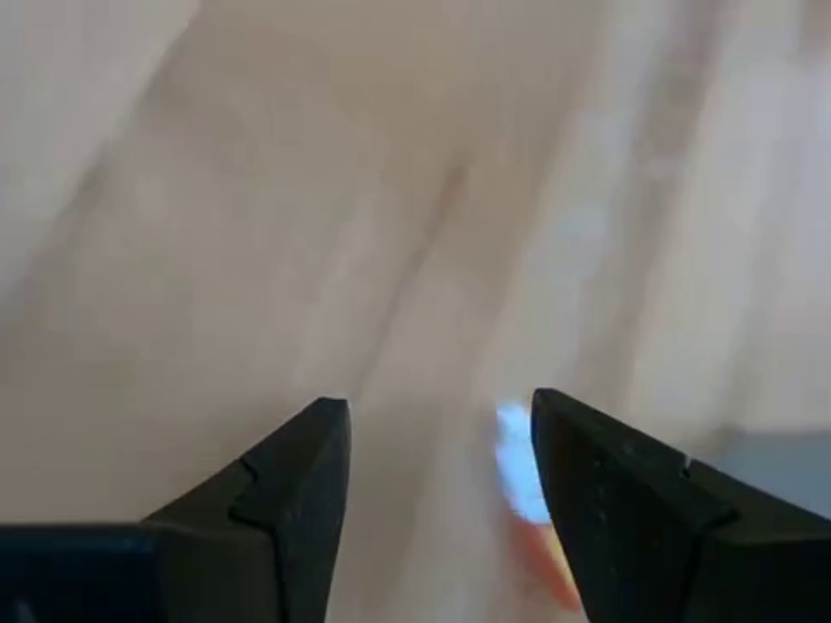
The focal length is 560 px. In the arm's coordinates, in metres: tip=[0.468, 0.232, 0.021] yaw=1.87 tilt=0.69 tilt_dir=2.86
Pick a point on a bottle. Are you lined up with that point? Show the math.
Bottle: at (521, 468)
Spot straight below the gripper: (399, 411)
Gap right in the image ~ 0.034 m
Gap up in the image ~ -0.014 m
Image right, in the arm's axes = (cos(yaw), sin(yaw)) = (cos(1.87), sin(1.87)) = (-0.295, 0.956)
Image up, in the arm's axes = (-sin(yaw), cos(yaw)) = (-0.956, -0.295)
Move = gap right * image right + gap up * image up = 0.034 * (-0.295, 0.956) + (-0.014) * (-0.956, -0.295) = (0.003, 0.037) m
Target = tip + move = (0.468, 0.232) + (0.003, 0.037) = (0.471, 0.269) m
Distance to move = sqrt(0.003**2 + 0.037**2) = 0.037 m
Lined up (within 0.02 m)? 0.037 >= 0.02, so no
